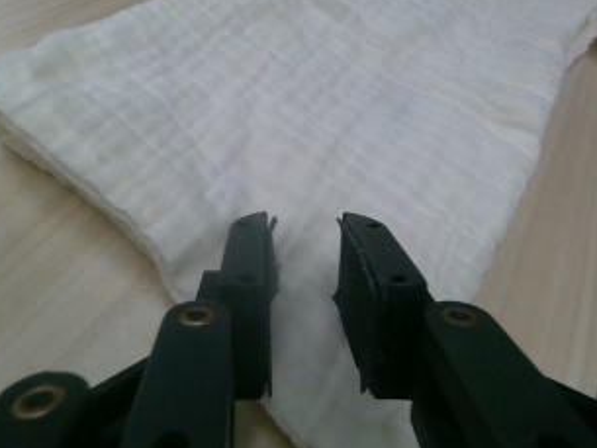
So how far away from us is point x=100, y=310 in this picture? The depth is 10.2 centimetres.
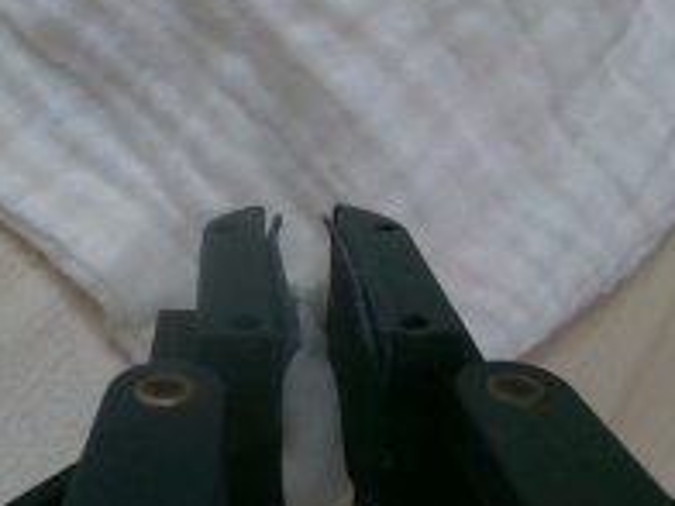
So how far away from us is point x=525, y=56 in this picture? The depth is 13.2 centimetres.
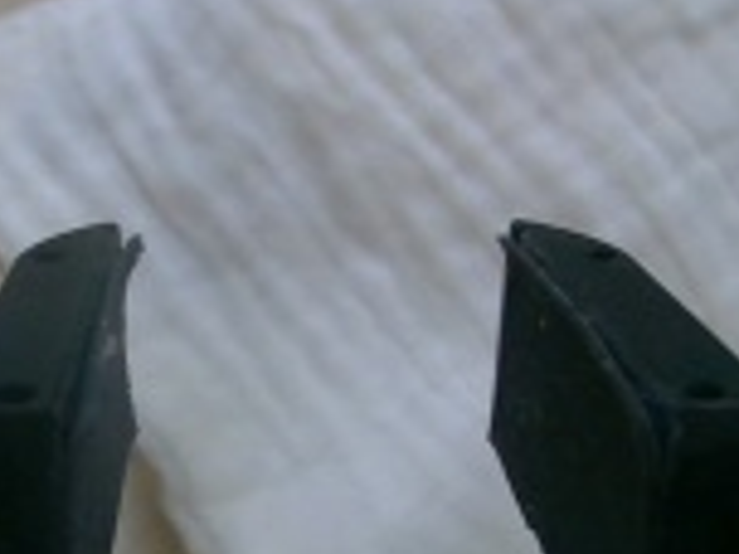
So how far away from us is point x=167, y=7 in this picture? The depth is 18.5 centimetres.
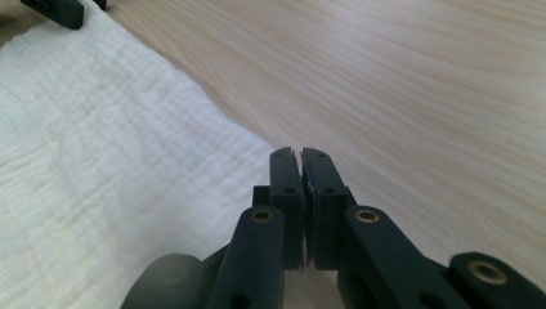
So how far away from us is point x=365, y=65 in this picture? The depth is 15.5 centimetres.
